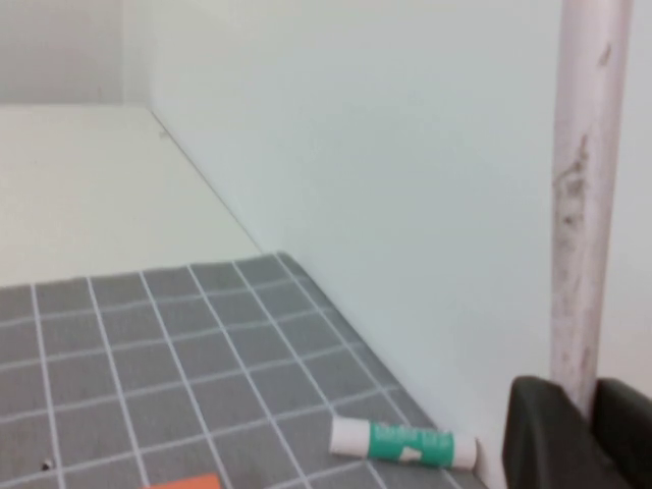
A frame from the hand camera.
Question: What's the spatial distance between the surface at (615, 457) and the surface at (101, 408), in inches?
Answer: They're about 12.7 inches apart.

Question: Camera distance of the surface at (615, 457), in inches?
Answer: The depth is 4.0 inches.

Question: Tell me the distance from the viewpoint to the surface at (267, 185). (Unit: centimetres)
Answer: About 57.0 centimetres from the camera.

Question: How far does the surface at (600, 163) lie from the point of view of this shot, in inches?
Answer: About 3.9 inches from the camera.

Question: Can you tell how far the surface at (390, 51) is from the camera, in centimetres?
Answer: Roughly 37.4 centimetres.

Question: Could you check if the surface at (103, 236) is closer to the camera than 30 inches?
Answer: Yes.

